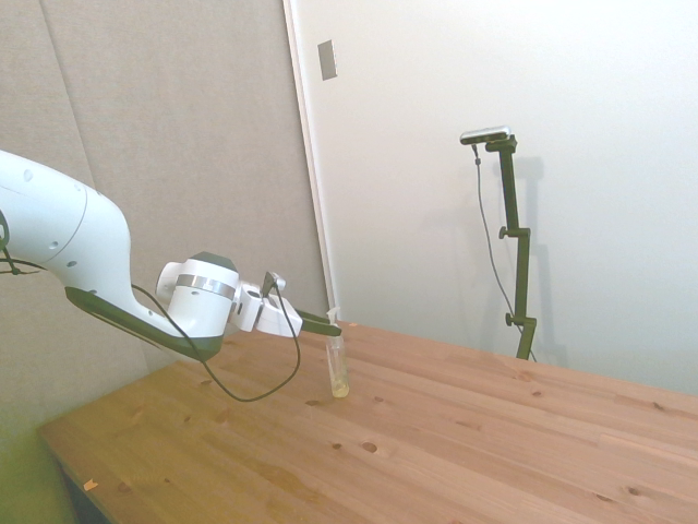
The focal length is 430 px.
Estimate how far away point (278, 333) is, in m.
0.77
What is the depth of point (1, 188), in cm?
43.3
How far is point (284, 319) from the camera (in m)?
0.76
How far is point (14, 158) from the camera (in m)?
0.46
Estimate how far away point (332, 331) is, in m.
0.86
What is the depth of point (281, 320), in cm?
76.4
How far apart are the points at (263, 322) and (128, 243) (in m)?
0.28
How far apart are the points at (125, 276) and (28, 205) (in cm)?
14.3
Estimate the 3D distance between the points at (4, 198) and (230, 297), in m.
0.35
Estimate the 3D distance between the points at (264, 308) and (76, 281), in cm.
30.5
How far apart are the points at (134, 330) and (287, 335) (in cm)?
25.7
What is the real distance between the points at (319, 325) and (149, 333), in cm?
32.7
